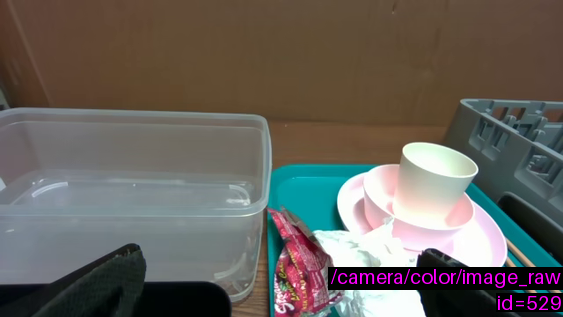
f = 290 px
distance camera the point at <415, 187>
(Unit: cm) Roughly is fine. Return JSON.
{"answer_cm": 31}
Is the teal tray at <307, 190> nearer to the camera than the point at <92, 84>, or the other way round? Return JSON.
{"answer": "teal tray at <307, 190>"}
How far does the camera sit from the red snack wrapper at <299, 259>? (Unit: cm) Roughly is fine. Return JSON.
{"answer_cm": 25}
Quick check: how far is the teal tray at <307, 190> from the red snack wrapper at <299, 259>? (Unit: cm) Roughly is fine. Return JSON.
{"answer_cm": 16}
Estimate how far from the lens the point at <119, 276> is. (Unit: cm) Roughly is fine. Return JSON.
{"answer_cm": 8}
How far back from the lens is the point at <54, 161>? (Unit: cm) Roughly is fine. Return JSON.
{"answer_cm": 38}
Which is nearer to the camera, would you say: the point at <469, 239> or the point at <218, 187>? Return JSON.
{"answer": "point at <469, 239>"}
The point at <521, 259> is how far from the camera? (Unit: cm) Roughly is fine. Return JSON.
{"answer_cm": 31}
